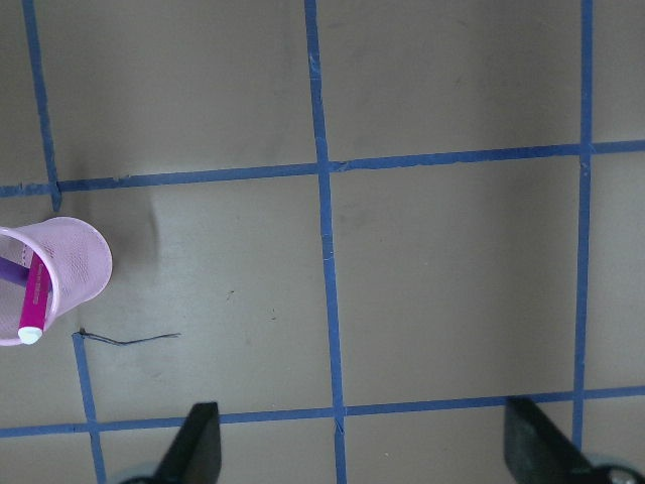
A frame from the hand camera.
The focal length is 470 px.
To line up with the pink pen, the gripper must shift left.
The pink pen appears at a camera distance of 13.4 inches.
